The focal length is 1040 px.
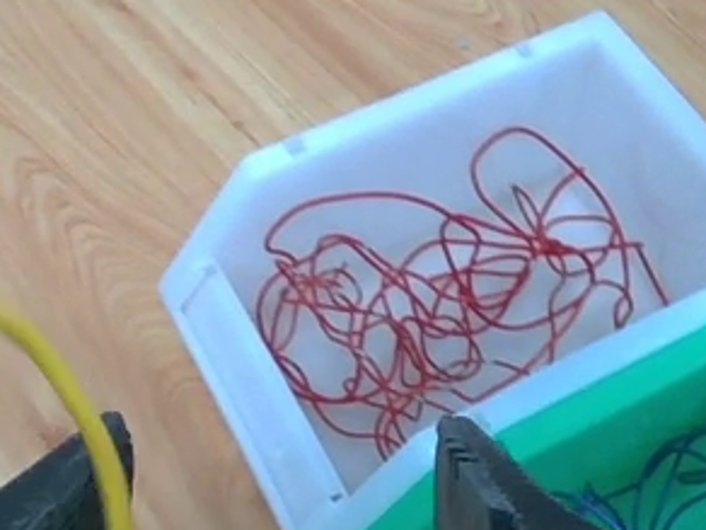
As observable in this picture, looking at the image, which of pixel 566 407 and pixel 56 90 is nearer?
pixel 566 407

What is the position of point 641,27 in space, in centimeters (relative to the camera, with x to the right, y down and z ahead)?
(13.1, -10.7, 47.9)

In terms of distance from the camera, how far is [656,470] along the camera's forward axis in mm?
351

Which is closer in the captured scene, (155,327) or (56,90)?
(155,327)

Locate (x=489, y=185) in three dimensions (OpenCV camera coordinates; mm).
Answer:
(50, -29, 390)

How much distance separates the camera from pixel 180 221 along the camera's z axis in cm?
42.2

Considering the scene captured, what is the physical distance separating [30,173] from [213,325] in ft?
0.447

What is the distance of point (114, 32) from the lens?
480 mm

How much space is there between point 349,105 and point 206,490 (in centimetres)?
18.2

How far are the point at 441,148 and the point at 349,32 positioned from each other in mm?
133

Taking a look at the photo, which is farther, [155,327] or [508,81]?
[155,327]

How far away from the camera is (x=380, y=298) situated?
1.249 feet

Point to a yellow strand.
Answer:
(90,436)

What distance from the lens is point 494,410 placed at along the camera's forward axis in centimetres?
28.9

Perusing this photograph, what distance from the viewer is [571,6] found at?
487 mm

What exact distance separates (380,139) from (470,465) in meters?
0.240

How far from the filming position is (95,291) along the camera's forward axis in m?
0.404

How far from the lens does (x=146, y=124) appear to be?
1.476 ft
